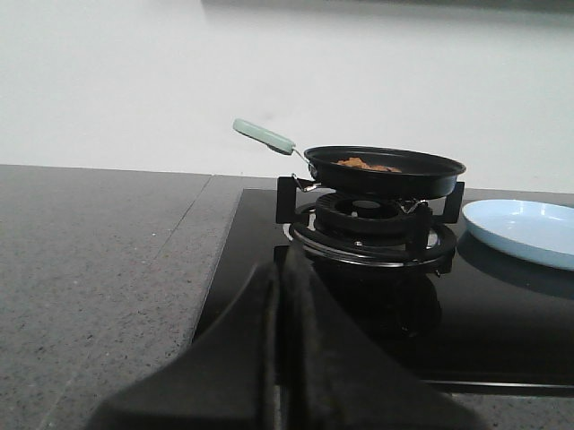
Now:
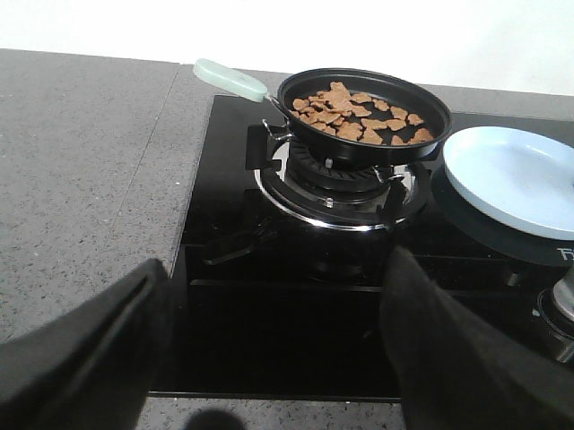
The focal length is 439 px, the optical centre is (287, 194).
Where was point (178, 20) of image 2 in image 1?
[212, 137]
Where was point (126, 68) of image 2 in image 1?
[165, 177]
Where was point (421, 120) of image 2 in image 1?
hidden
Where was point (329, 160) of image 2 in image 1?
[355, 212]
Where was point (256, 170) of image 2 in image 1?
[286, 224]
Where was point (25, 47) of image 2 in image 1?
[77, 165]
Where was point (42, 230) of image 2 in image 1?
[83, 267]
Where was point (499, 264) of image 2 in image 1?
[539, 292]
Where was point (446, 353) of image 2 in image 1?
on the gripper
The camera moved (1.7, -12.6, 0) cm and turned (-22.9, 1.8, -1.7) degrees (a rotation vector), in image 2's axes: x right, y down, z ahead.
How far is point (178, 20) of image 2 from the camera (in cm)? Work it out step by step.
Match in image 1: (212, 137)
Lens distortion: small
Corrected for the turn = (212, 137) rotated by (22.9, -1.8, 1.7) degrees = (190, -67)
Disparity in y = -67 - 20 = -87 px
Pixels from centre = -67 - 194 = -261 px
Depth = (focal length * move down - pixels from centre * move ahead) / disparity = (439 * (-12.6) - (-261) * 0) / (-87) = (-5531.4 - 0) / (-87) = -5531.4 / (-87) = 63.6 cm
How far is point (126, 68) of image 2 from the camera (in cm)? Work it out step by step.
Match in image 1: (165, 177)
Lens distortion: small
Corrected for the turn = (165, 177) rotated by (22.9, -1.8, 1.7) degrees = (139, -17)
Disparity in y = -17 - 68 = -85 px
Pixels from centre = -17 - 194 = -211 px
Depth = (focal length * move down - pixels from centre * move ahead) / disparity = (439 * (-12.6) - (-211) * 0) / (-85) = (-5531.4 - 0) / (-85) = -5531.4 / (-85) = 65.1 cm
